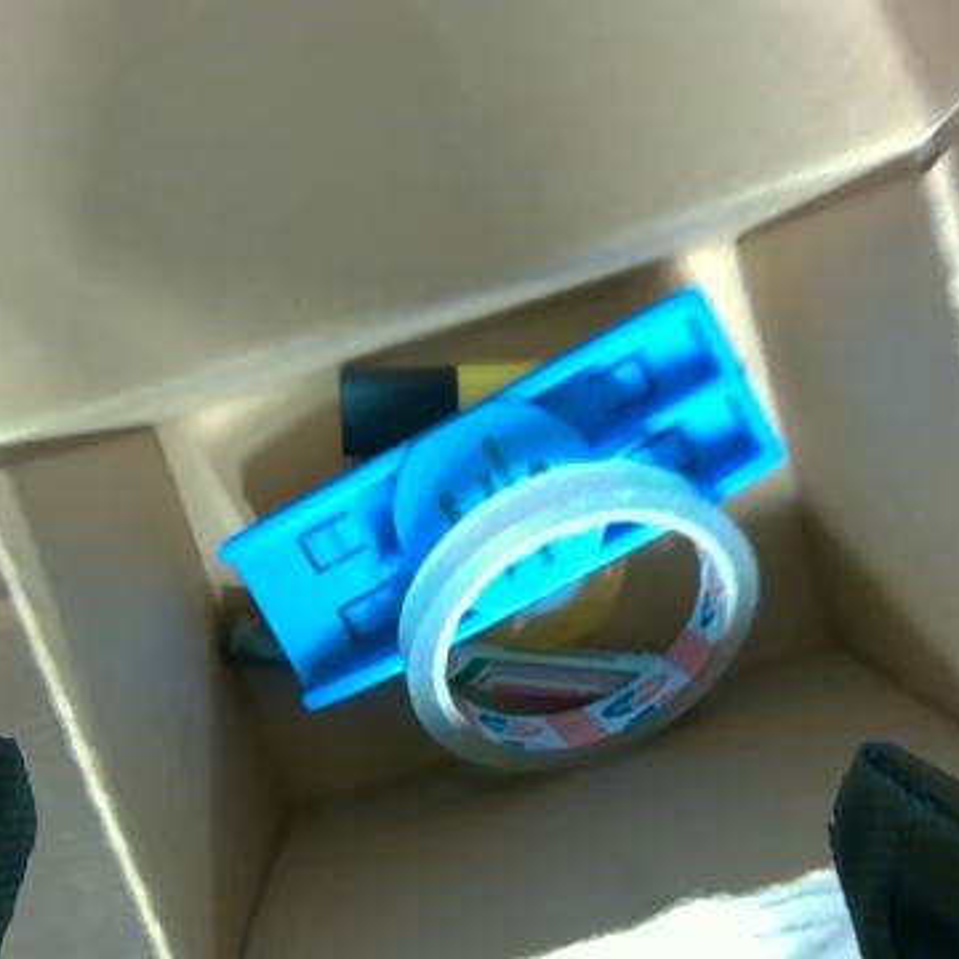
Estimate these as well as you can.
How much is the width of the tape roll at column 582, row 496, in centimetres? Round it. about 9 centimetres
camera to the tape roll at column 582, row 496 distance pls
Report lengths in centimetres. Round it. about 20 centimetres
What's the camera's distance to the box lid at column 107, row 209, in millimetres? about 164 millimetres
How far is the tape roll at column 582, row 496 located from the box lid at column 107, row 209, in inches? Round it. about 5 inches
